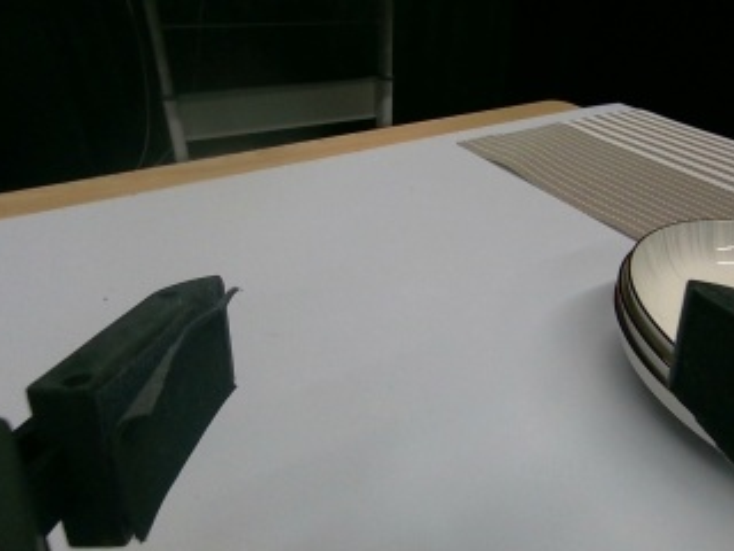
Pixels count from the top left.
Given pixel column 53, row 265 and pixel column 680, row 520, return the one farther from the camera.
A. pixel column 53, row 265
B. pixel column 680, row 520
A
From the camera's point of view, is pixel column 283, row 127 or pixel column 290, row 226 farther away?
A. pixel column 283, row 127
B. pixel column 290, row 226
A
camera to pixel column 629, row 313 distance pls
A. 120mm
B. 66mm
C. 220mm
C
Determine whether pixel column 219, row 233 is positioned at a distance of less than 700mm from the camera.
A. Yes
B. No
A
